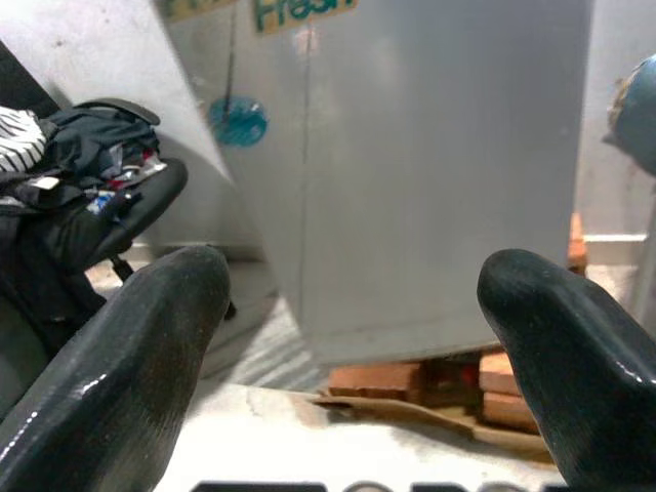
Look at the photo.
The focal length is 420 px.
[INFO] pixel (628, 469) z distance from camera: 62 mm
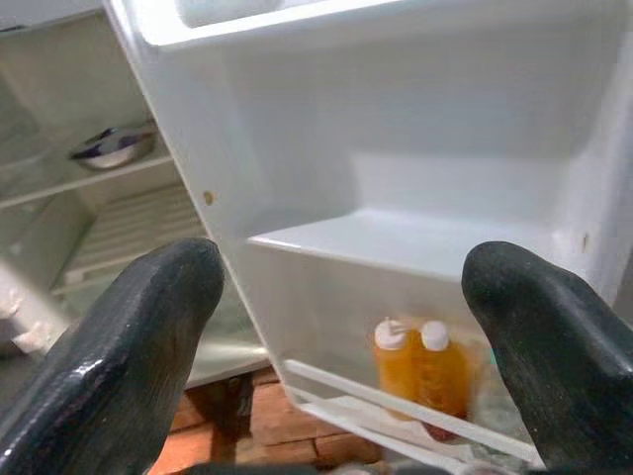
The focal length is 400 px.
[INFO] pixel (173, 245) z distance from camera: 87 mm
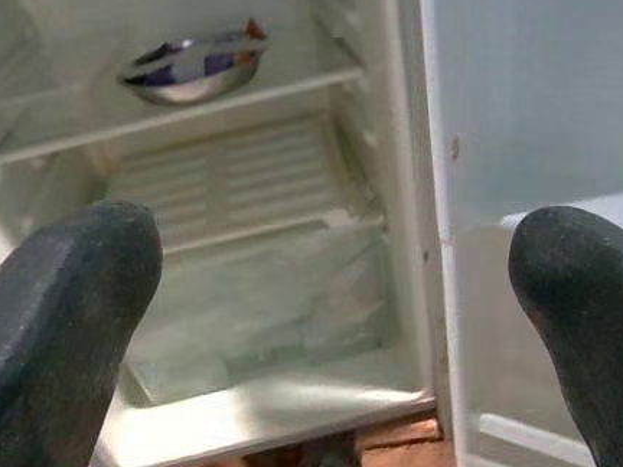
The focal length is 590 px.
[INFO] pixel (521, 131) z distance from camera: 414 mm
